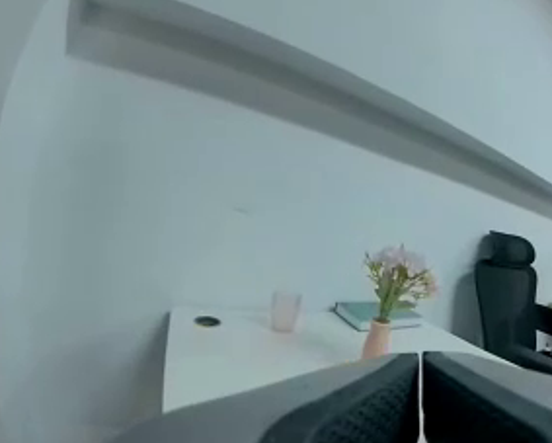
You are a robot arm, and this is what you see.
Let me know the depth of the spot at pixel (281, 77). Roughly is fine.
36 inches
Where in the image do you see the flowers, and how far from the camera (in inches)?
(398, 272), 22 inches
